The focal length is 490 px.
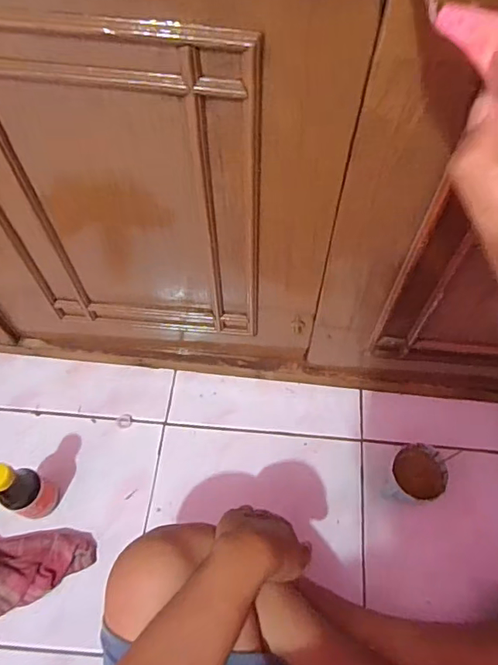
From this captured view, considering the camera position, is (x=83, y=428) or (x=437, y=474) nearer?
(x=437, y=474)

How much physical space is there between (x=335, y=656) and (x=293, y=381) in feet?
1.281

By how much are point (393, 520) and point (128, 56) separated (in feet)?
2.076

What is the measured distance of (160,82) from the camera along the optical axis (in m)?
0.401

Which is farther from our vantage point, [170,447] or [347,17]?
[170,447]

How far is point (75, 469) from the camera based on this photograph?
745 millimetres

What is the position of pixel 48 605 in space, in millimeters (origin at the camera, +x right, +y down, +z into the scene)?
(-259, 356, 649)

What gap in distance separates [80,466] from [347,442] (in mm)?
403

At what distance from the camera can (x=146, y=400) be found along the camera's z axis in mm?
792

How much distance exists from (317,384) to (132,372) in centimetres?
30.1

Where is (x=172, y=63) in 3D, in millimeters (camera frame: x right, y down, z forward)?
(-57, -203, 386)

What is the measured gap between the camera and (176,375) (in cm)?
81.1

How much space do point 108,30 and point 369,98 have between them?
0.199 meters

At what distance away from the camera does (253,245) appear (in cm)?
55.6

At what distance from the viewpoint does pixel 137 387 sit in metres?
0.804

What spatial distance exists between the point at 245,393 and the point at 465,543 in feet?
1.252

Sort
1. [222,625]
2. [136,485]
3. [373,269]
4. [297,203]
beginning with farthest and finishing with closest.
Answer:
[136,485] → [373,269] → [297,203] → [222,625]

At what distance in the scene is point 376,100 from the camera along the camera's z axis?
14.47 inches

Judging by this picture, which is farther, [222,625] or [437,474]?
[437,474]

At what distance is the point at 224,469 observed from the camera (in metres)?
0.739

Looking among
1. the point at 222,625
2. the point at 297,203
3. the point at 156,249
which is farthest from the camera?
the point at 156,249

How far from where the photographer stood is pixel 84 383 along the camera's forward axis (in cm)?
80.8

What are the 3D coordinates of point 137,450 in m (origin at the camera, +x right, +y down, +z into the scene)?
(-0.166, 0.180, 0.751)
